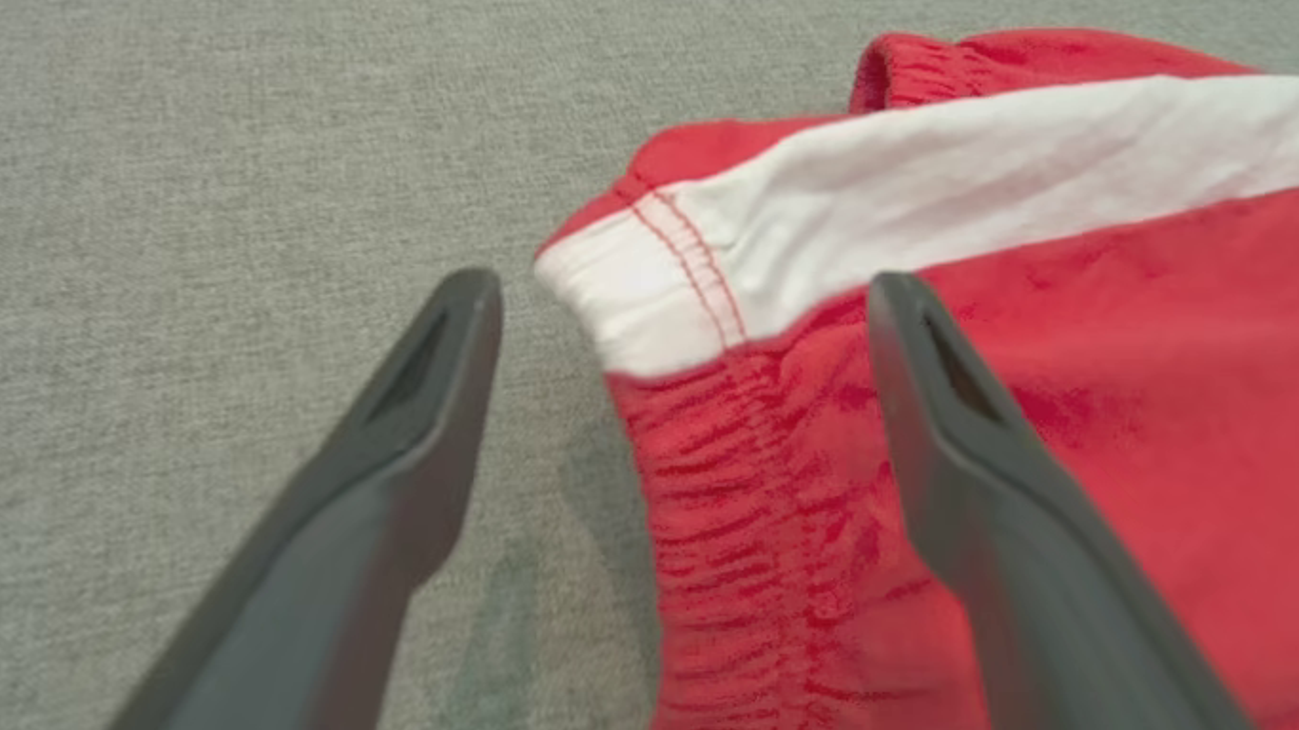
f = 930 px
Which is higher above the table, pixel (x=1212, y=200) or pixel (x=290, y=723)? Pixel (x=290, y=723)
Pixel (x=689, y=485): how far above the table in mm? Around 49mm
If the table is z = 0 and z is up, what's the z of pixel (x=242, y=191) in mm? Around 0mm
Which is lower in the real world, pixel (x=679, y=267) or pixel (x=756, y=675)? Pixel (x=756, y=675)
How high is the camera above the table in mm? Around 138mm
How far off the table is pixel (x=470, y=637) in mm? Around 0mm
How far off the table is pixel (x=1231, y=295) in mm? Around 27mm
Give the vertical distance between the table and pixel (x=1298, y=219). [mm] Around 32mm
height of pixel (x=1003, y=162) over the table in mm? Around 51mm
